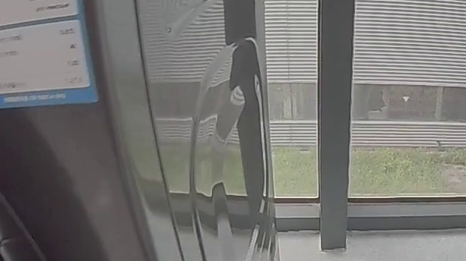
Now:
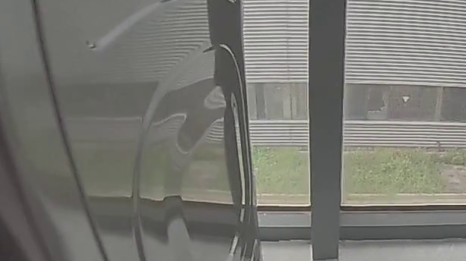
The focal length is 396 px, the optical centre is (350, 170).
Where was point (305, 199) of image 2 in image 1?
[312, 193]
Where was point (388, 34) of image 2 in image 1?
[385, 34]
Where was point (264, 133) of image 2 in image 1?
[271, 132]
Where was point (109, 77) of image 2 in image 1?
[176, 58]
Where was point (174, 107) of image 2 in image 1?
[217, 90]
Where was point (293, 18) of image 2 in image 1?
[292, 20]
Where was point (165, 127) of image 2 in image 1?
[211, 107]
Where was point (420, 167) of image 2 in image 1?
[424, 160]
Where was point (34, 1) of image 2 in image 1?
out of view
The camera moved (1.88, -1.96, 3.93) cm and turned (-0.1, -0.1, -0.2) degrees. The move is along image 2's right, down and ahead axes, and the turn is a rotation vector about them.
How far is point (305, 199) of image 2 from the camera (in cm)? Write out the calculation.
In image 1: (312, 193)
Lens distortion: small
Without the rotation = (312, 193) rotated by (0.1, 0.1, 0.2) degrees = (313, 192)
Shift in x = 313 - 305 = 8 px, too small to triangulate
Depth by eye ~ 105.0 cm
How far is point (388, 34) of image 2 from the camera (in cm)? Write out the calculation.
In image 1: (385, 34)
Lens distortion: too large to triangulate
Depth by eye ~ 88.1 cm
